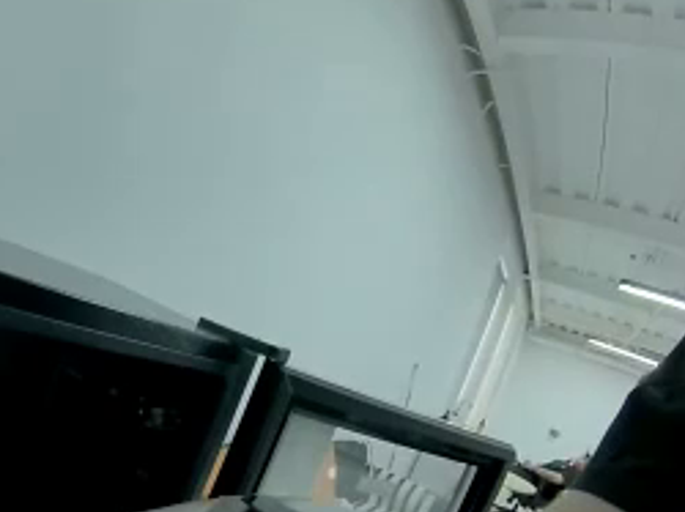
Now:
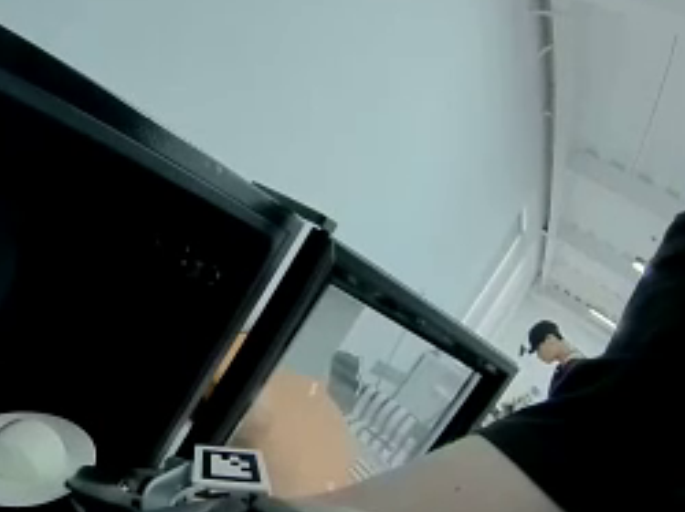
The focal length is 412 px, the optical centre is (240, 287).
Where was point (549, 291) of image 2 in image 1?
[545, 331]
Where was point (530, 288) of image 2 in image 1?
[526, 333]
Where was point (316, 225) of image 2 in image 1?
[269, 358]
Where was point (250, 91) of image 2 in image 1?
[205, 207]
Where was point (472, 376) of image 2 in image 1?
[468, 469]
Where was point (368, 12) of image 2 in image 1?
[309, 110]
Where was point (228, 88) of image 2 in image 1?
[183, 208]
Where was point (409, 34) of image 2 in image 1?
[353, 122]
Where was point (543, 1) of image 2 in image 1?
[477, 61]
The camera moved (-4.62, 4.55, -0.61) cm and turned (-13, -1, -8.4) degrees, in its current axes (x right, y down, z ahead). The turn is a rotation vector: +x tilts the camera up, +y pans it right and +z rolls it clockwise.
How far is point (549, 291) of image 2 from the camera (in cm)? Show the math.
Same point in image 1: (545, 331)
Lens distortion: too large to triangulate
Estimated depth ≈ 444.4 cm
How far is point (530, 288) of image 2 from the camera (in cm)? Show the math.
Same point in image 1: (526, 333)
Lens distortion: too large to triangulate
Estimated depth ≈ 455.5 cm
